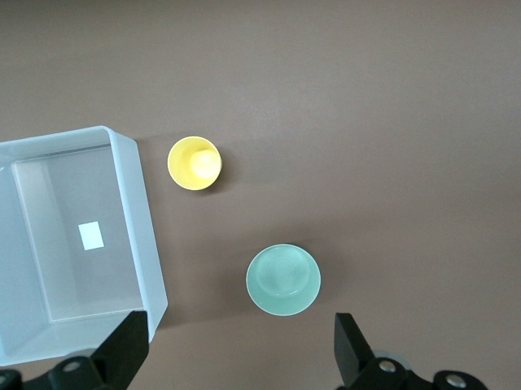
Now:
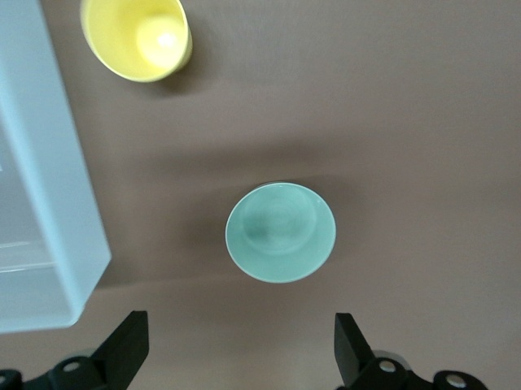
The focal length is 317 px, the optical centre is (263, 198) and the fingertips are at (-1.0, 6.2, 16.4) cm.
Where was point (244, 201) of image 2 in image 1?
[258, 259]
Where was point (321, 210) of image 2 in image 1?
[310, 262]
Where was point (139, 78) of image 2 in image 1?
[193, 188]
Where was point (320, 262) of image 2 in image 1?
[312, 298]
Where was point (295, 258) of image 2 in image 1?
[297, 299]
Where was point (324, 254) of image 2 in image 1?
[315, 292]
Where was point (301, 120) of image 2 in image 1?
[292, 203]
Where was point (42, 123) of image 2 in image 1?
[137, 213]
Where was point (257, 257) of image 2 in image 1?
[269, 299]
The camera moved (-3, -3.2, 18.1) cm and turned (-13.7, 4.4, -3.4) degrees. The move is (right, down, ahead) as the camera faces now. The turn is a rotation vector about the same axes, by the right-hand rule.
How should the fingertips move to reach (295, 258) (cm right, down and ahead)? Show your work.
Match in image 1: (297, 299)
Lens distortion: small
Without the rotation = (297, 299) rotated by (13.7, -4.4, 3.4) degrees = (268, 221)
Disparity in y = 221 - 258 = -37 px
Pixels from centre = 221 - 198 = 23 px
Depth = (focal length * move down - pixels from centre * move ahead) / disparity = (317 * (-3.2) - 23 * 18.1) / (-37) = (-1014.4 - 416.3) / (-37) = -1430.7 / (-37) = 38.7 cm
Right of the camera = (x - centre x) * depth / focal length = (295 - 263) * 38.7 / 317 = 3.9 cm
Down from the camera = (y - centre y) * depth / focal length = (258 - 198) * 38.7 / 317 = 7.3 cm
From the fingertips = (right, down, depth) - fingertips = (3.9, 7.3, 38.7) - (-1.0, 6.2, 16.4) = (4.9, 1.1, 22.3) cm
Between the fingers? no
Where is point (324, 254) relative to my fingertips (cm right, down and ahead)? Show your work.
Match in image 1: (315, 292)
Lens distortion: small
Without the rotation = (315, 292) rotated by (13.7, -4.4, 3.4) degrees = (285, 215)
Disparity in x = 285 - 324 = -39 px
Pixels from centre = 285 - 263 = 22 px
Depth = (focal length * move right - pixels from centre * move ahead) / disparity = (317 * (-3) - 22 * 18.1) / (-39) = (-951 - 398.2) / (-39) = -1349.2 / (-39) = 34.6 cm
Right of the camera = (x - centre x) * depth / focal length = (324 - 263) * 34.6 / 317 = 6.7 cm
Down from the camera = (y - centre y) * depth / focal length = (254 - 198) * 34.6 / 317 = 6.1 cm
From the fingertips = (right, down, depth) - fingertips = (6.7, 6.1, 34.6) - (-1.0, 6.2, 16.4) = (7.7, -0.1, 18.2) cm
Between the fingers? no
